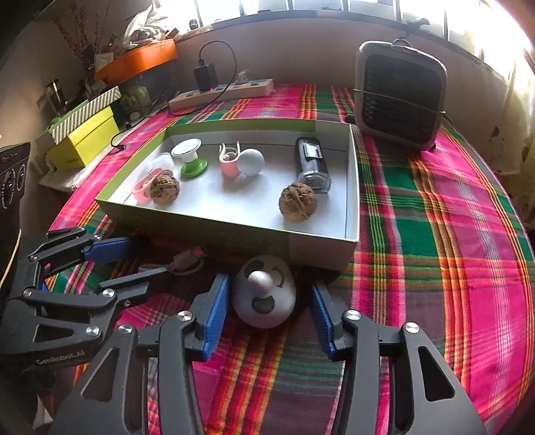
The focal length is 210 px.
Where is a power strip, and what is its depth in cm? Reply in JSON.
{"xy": [221, 92], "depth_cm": 37.8}
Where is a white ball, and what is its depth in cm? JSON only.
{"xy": [251, 162], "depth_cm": 18.3}
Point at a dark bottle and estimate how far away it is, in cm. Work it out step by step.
Pixel: (311, 164)
Opposite edges: (298, 166), (326, 164)
Size in pixels = √((326 - 298)² + (166 - 164)²) = 28 px
Actual size ≈ 2.3 cm
Depth = focal length × actual size / size in pixels = 210 × 2.3 / 28 = 17.2 cm
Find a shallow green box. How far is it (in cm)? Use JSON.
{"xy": [321, 248], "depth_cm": 10.9}
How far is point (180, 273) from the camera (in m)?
0.139
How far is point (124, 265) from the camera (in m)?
0.150
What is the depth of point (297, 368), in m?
0.094
